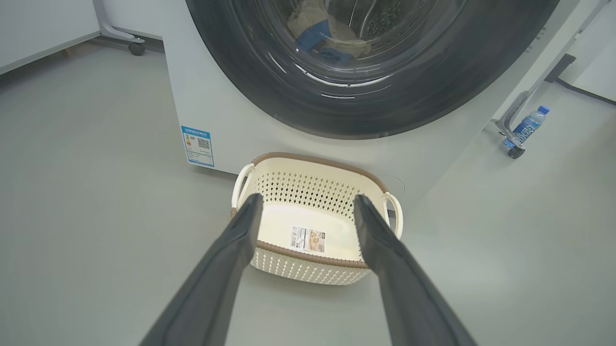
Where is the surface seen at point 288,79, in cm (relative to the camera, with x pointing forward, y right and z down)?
(39.7, -3.3, -17.8)

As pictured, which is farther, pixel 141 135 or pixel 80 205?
pixel 141 135

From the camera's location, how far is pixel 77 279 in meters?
0.403

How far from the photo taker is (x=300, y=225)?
572 millimetres

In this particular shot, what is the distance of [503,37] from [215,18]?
40.6 centimetres

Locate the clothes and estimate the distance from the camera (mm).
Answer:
[317,33], 441 mm

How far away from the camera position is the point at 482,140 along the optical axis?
3.750 ft

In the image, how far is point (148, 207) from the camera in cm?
53.3

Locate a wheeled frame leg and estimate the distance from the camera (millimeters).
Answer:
(515, 151), 1047 millimeters

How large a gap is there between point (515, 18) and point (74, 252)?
0.817 meters

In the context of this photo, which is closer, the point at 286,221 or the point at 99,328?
the point at 99,328

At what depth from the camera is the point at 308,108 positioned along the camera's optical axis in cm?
41.2

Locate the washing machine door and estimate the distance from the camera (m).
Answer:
(433, 96), 0.364 m

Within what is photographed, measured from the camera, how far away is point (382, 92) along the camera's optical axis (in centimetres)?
38.5

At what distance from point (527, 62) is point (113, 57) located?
1.449m

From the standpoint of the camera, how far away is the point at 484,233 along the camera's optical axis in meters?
0.686

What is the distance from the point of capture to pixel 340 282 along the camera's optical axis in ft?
1.473

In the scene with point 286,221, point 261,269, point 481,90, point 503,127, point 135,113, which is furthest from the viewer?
point 503,127

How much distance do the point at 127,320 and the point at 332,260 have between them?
360 mm

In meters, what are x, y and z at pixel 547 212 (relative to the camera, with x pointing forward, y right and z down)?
(0.823, 0.884, 0.109)

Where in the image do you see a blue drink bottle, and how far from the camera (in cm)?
(527, 125), 105.8 cm

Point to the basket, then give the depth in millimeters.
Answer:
[308,192], 584 millimeters
